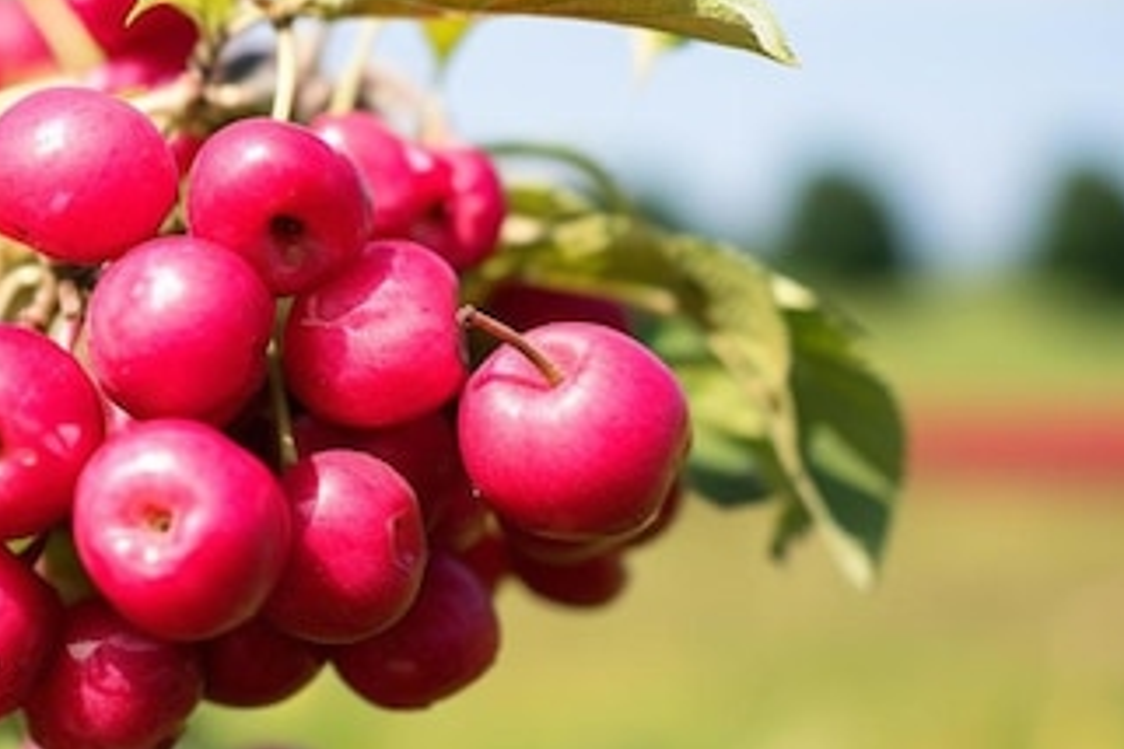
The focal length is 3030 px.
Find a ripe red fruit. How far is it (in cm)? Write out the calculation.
Location: (576, 432)
Endpoints: (460, 432), (688, 432)
Size in the image = 688 - 460 = 228 px
Physical size ~ 2.0 cm
Distance = focal length * physical size / size in the image = 3030 * 2.0 / 228 = 26.6 cm
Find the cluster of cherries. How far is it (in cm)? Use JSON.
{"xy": [166, 411], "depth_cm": 27.0}
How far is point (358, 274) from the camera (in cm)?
27.8
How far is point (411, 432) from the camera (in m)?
0.28
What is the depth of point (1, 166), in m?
0.27
